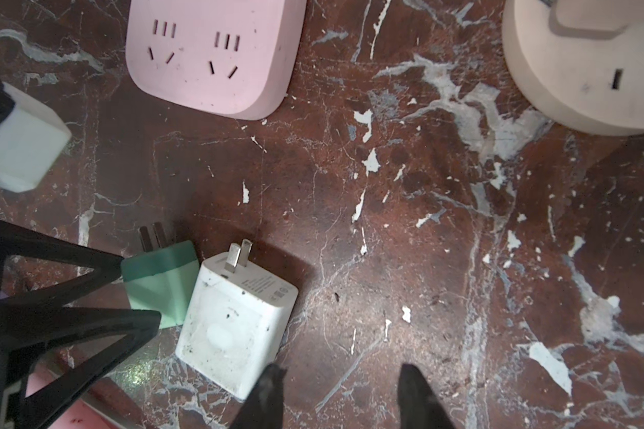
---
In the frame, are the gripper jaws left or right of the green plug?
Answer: Right.
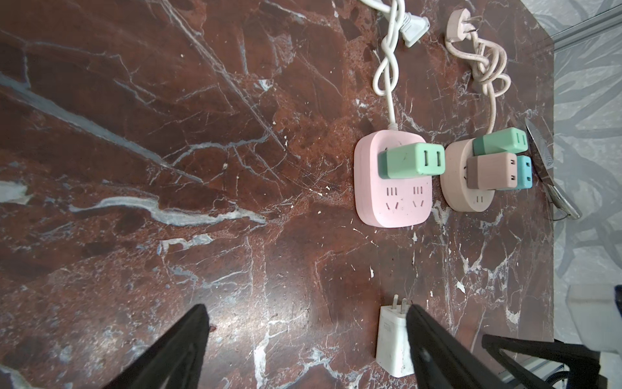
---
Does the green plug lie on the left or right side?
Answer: Right.
